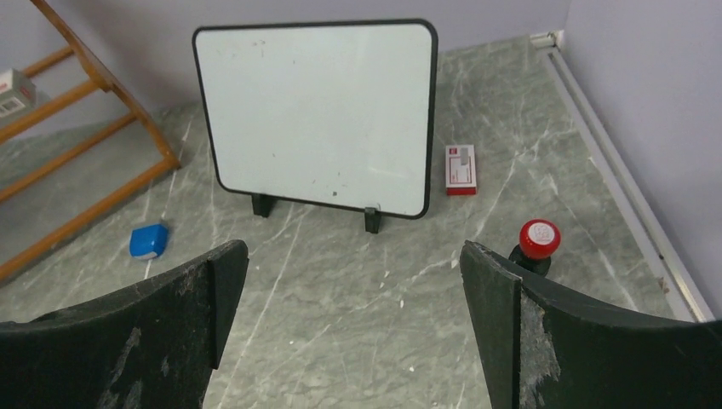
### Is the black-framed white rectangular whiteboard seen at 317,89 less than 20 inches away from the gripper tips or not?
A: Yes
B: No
A

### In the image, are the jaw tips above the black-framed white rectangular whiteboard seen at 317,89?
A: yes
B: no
B

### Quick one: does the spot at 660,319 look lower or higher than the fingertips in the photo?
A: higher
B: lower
B

